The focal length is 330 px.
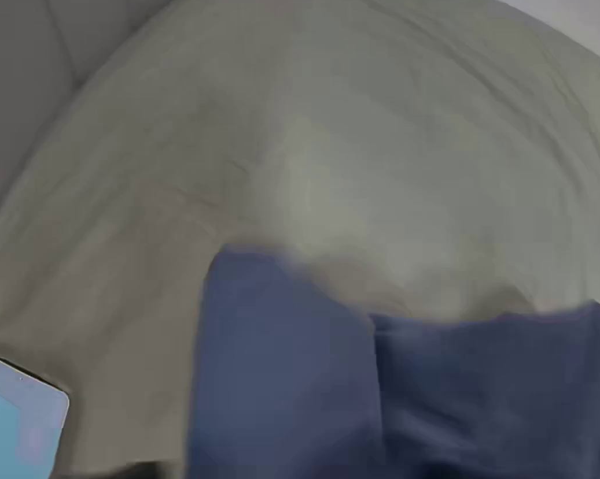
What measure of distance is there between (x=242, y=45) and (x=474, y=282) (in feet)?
0.99

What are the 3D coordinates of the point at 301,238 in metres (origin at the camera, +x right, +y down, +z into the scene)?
(0.001, 0.000, 0.175)

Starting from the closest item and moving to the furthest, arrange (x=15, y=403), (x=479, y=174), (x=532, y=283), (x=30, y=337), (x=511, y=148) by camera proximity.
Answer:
(x=15, y=403), (x=30, y=337), (x=532, y=283), (x=479, y=174), (x=511, y=148)

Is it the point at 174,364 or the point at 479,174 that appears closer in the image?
the point at 174,364

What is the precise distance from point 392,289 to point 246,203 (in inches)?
3.66

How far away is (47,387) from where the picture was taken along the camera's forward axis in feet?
0.40

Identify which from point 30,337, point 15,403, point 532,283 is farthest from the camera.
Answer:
point 532,283

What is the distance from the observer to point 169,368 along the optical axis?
0.14 meters

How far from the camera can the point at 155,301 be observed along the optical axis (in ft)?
0.50

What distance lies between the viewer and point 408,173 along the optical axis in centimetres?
20.7

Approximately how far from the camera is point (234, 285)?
15.5cm

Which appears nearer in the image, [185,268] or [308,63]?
[185,268]

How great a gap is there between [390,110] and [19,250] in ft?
0.94

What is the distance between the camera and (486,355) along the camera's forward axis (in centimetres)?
13.9

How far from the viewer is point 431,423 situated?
0.12 metres

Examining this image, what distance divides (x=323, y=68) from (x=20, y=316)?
29.6 centimetres

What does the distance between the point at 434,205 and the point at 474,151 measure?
0.08m

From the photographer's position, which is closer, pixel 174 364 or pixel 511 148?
pixel 174 364

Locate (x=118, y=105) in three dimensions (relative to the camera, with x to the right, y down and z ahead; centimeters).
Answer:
(-15.4, -12.6, 25.0)

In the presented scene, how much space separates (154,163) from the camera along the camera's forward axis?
20.6 cm

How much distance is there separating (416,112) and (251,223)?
0.547ft

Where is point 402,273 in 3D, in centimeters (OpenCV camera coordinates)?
(5.4, 1.6, 16.7)

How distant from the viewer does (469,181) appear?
209mm
